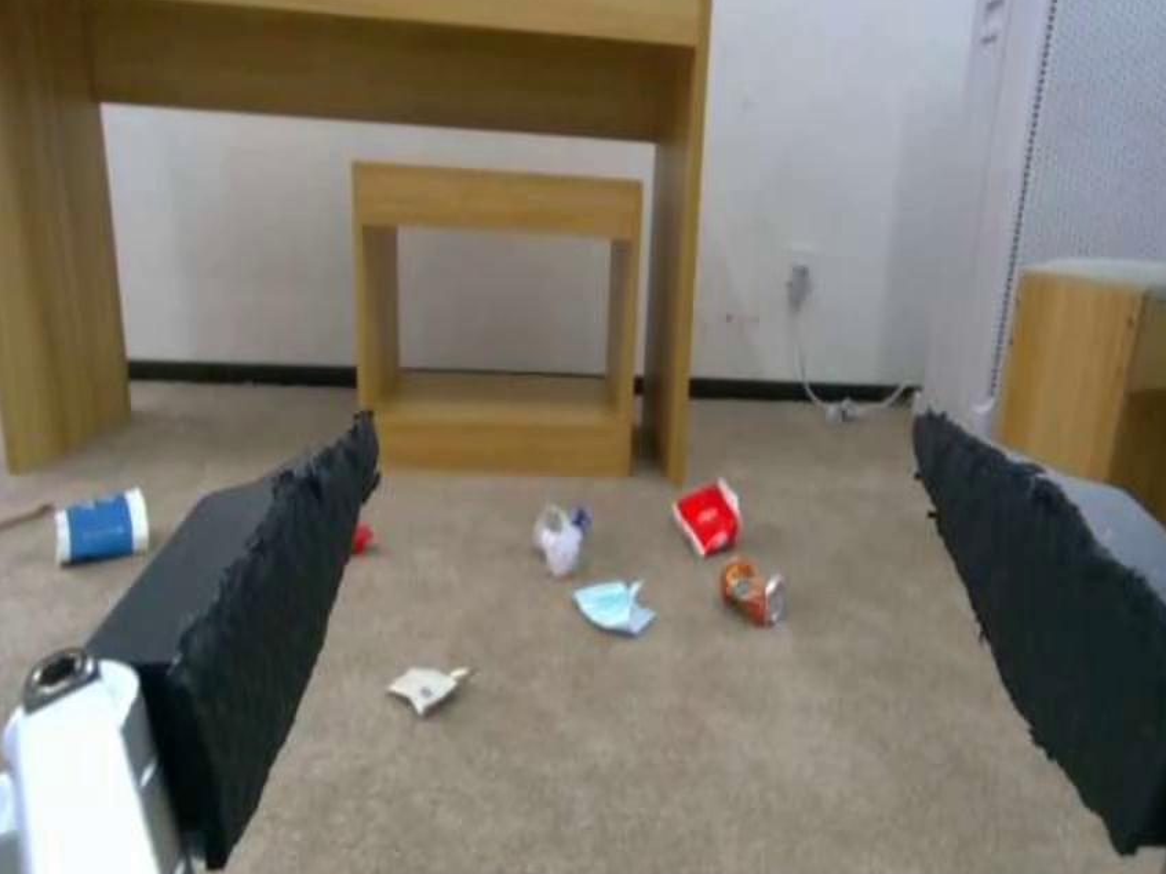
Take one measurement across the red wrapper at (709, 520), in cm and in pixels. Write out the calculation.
Physical span ≈ 10.6 cm
Opposite edges: (684, 533), (738, 506)
Span in the image = √((738 − 684)² + (533 − 506)²) = 60 px
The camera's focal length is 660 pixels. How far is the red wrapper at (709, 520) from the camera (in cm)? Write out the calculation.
Depth = focal length × physical span ÷ span in the image = 660 × 10.6 ÷ 60 = 116.6 cm
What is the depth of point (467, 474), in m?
1.399
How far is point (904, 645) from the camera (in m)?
0.953
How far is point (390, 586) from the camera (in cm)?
100.2
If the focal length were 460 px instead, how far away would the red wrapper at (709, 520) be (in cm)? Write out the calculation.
Depth = focal length × physical span ÷ span in the image = 460 × 10.6 ÷ 60 = 81.3 cm
